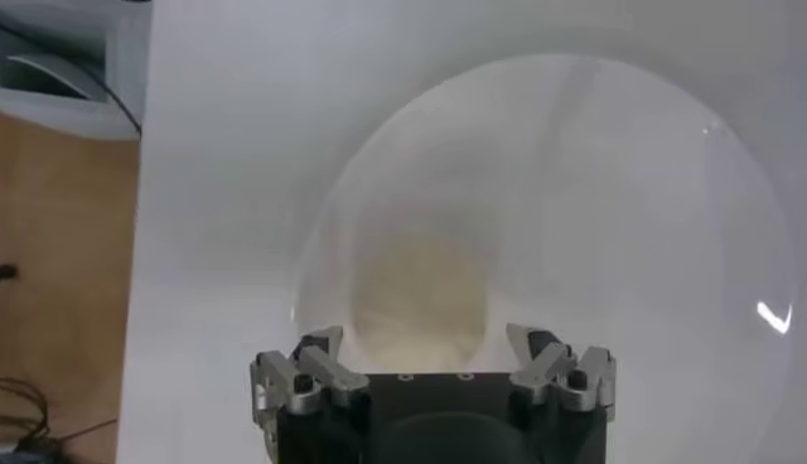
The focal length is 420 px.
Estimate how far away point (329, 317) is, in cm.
24.2
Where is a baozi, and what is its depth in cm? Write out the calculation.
Location: (419, 293)
Endpoints: (353, 302), (486, 302)
Apparent size = 486 − 353 = 133 px
Real size ≈ 8.0 cm
Depth = focal length × real size ÷ apparent size = 420 × 8.0 ÷ 133 = 25.3 cm
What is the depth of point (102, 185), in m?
0.89
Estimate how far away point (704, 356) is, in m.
0.28
